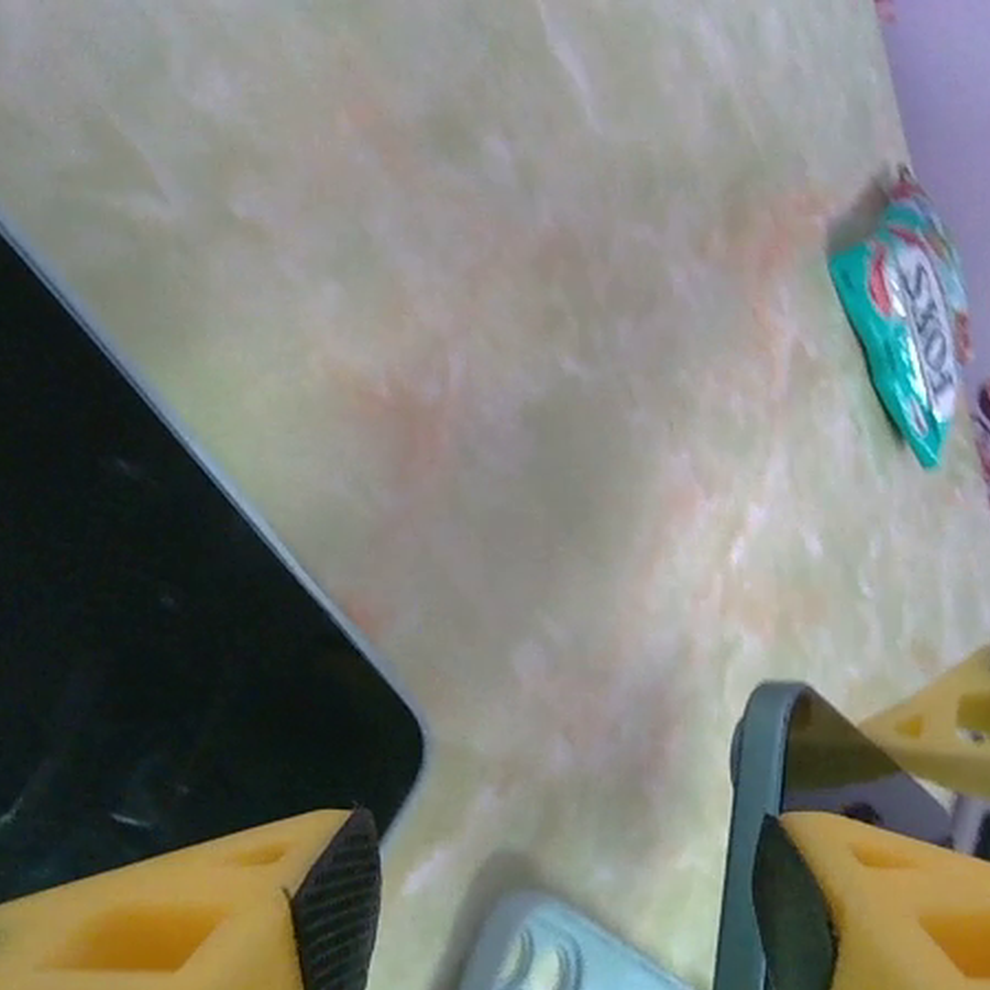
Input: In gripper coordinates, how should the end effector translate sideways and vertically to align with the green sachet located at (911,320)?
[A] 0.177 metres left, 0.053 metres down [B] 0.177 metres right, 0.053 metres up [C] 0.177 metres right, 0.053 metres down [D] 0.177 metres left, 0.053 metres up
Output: [C] 0.177 metres right, 0.053 metres down
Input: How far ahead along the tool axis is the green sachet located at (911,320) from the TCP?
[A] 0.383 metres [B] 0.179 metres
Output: [A] 0.383 metres
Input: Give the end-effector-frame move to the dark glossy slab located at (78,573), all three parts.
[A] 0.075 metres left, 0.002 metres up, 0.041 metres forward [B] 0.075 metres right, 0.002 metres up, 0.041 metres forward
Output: [A] 0.075 metres left, 0.002 metres up, 0.041 metres forward
